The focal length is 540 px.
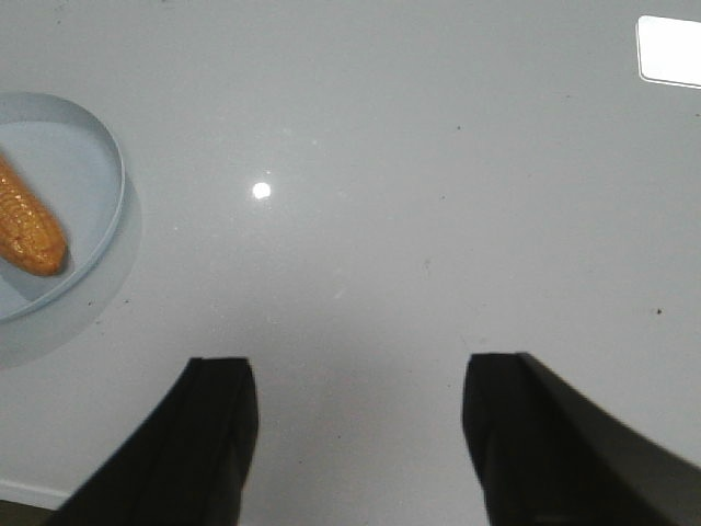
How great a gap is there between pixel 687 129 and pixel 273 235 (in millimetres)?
324

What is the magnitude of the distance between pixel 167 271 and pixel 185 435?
11.55 inches

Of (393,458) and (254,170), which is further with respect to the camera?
(254,170)

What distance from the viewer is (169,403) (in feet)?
0.307

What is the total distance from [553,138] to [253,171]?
0.746 ft

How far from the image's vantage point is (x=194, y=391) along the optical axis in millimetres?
97

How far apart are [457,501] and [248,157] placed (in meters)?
0.269

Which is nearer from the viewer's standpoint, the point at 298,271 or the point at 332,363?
the point at 332,363

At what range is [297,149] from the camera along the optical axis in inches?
16.01

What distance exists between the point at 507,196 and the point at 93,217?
293 mm

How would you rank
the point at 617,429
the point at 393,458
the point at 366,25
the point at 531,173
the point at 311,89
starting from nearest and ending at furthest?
the point at 617,429
the point at 393,458
the point at 531,173
the point at 311,89
the point at 366,25

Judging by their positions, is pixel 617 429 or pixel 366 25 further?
pixel 366 25

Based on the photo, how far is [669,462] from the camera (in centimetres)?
7.4

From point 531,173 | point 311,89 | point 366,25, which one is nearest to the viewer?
point 531,173

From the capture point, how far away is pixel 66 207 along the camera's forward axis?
38.3cm

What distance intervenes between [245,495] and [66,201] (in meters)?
0.238

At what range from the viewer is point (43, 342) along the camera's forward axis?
341 mm

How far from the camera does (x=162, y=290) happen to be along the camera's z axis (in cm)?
35.6

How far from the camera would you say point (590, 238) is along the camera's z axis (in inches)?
14.72

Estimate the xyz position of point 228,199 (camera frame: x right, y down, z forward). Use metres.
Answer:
(-0.085, -0.036, 0.387)

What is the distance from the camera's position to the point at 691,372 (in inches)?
13.13

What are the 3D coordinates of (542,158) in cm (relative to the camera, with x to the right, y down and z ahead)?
(14.6, -6.8, 40.3)

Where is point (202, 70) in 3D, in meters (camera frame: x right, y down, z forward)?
(-0.118, -0.146, 0.441)
